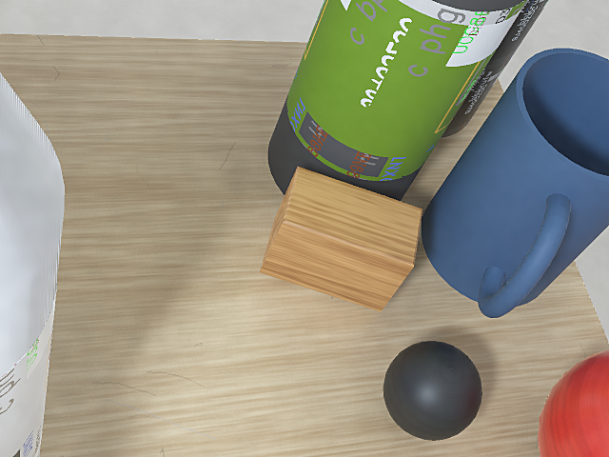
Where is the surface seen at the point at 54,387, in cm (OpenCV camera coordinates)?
(-10.3, 6.5, 37.5)

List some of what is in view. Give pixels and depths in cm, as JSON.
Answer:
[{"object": "block", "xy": [342, 240], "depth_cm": 39.8}]

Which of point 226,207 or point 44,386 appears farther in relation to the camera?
point 226,207

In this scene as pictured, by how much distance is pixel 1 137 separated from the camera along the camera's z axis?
0.579 ft

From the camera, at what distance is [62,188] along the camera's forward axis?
0.207 metres

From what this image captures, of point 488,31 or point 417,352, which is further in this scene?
point 417,352

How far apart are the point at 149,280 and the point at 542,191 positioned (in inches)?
7.00

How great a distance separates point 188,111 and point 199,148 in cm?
2.4

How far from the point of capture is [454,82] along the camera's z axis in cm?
37.7

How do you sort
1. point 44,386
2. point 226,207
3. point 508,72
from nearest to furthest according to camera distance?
point 44,386 → point 226,207 → point 508,72

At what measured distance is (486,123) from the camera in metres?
0.414

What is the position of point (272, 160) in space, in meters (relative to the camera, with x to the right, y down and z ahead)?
(-0.016, -0.035, 0.462)

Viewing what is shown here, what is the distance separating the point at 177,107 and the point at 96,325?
0.133 m

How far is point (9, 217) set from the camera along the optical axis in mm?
183

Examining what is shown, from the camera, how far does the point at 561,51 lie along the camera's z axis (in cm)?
40.8

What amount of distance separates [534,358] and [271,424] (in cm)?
14.0

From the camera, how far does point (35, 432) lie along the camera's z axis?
0.949ft

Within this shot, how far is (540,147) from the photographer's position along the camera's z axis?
0.374m
